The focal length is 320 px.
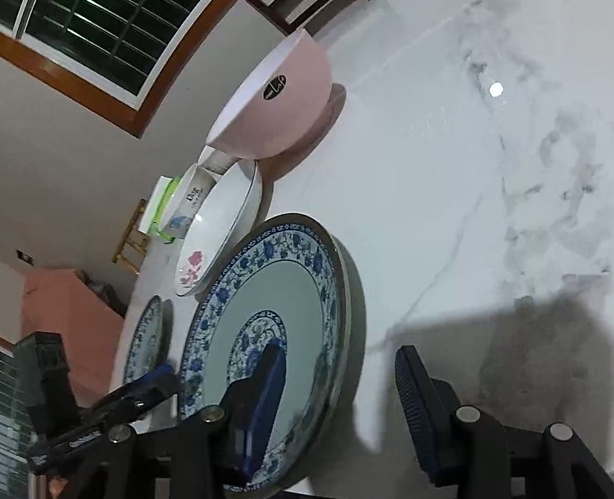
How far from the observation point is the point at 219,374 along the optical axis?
0.21 m

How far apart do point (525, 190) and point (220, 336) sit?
0.700 ft

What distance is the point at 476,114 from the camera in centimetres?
14.4

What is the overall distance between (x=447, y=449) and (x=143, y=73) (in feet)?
5.63

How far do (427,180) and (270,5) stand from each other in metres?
1.11

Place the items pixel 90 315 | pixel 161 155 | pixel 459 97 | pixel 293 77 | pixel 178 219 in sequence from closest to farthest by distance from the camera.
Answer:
pixel 459 97
pixel 293 77
pixel 178 219
pixel 161 155
pixel 90 315

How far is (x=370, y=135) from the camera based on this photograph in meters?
0.21

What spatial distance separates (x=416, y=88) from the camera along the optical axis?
197 millimetres

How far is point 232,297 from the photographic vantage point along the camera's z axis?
0.23 meters

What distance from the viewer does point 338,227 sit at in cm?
19.4

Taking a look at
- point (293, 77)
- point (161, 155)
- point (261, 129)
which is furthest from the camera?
point (161, 155)

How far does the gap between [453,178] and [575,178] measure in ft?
0.20

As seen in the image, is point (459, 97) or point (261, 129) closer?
point (459, 97)

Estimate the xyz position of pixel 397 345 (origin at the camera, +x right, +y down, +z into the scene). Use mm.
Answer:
(37, 39, 124)

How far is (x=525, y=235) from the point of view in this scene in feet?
0.33

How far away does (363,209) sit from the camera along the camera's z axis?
0.18 metres

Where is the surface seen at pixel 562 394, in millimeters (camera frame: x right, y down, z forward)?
(75, 43, 66)

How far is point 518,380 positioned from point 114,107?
165.5 cm

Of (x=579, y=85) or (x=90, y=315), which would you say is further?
(x=90, y=315)

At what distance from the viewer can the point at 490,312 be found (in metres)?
0.10

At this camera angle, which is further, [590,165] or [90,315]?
[90,315]

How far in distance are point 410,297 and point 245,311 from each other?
125 millimetres

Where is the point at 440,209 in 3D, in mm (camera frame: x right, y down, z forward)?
(61, -19, 138)
